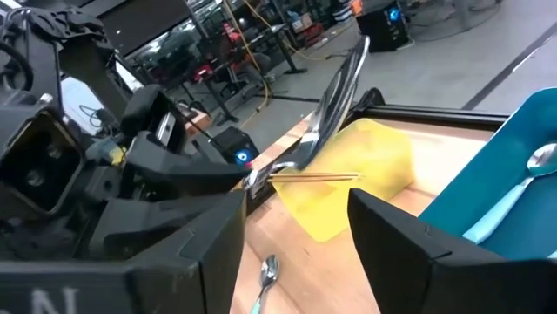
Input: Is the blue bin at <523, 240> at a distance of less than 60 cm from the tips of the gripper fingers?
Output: yes
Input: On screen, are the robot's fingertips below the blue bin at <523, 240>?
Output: no
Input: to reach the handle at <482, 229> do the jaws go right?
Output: yes
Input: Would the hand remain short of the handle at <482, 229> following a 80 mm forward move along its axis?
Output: yes
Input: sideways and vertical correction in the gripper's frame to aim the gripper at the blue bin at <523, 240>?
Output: right: 22.0 cm and down: 11.2 cm
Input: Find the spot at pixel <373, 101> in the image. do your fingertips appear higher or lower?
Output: lower
